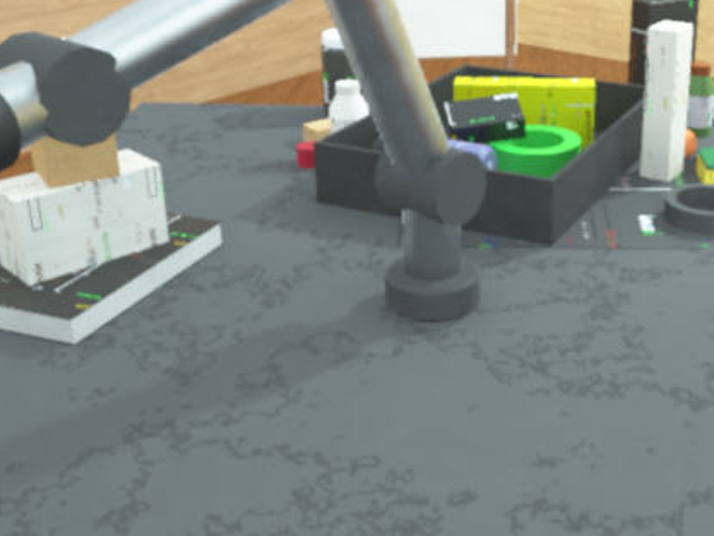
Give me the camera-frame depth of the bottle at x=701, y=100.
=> 4.7 ft
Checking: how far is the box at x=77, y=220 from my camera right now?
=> 3.5 ft
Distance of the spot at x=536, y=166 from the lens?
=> 4.2 ft
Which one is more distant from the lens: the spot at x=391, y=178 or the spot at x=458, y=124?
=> the spot at x=458, y=124
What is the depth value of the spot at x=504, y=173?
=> 3.8 ft
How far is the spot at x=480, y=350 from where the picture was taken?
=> 3.2 ft
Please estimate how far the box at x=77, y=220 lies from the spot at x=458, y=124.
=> 1.5 ft
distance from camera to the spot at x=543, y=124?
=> 4.6 ft
